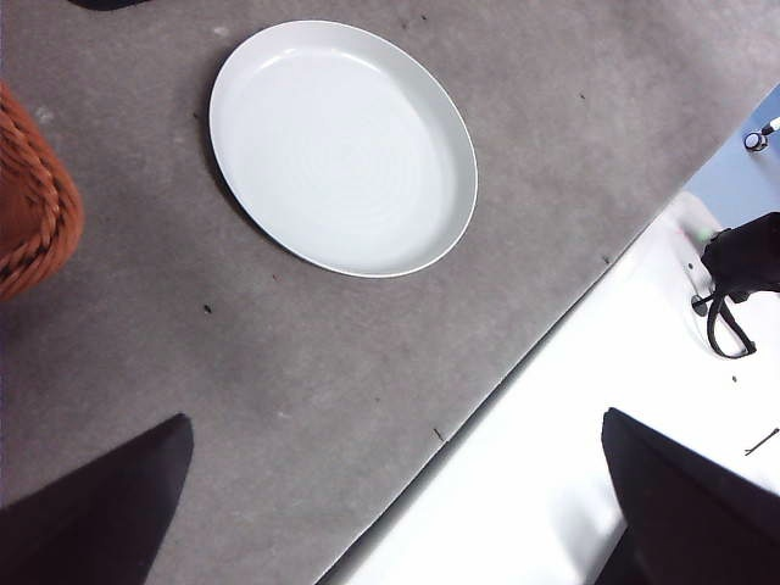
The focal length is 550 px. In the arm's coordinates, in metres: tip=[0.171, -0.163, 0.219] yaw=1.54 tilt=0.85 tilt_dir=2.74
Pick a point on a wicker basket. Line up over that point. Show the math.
Wicker basket: at (42, 212)
Going straight down, the gripper lands at: (257, 491)
Gap right in the image ≈ -0.110 m
Gap up in the image ≈ 0.103 m
Image right, in the arm's axes = (cos(yaw), sin(yaw)) = (cos(1.54), sin(1.54)) = (0.031, 1.000)
Image up, in the arm's axes = (-sin(yaw), cos(yaw)) = (-1.000, 0.031)
Move = gap right · image right + gap up · image up = -0.110 · (0.031, 1.000) + 0.103 · (-1.000, 0.031) = (-0.106, -0.107) m
Goal = tip + move = (0.171, -0.163) + (-0.106, -0.107) = (0.065, -0.270) m
Distance to move = √((-0.106)² + (-0.107)²) = 0.151 m
Already lined up (within 0.02 m)? 0.151 ≥ 0.02, so no
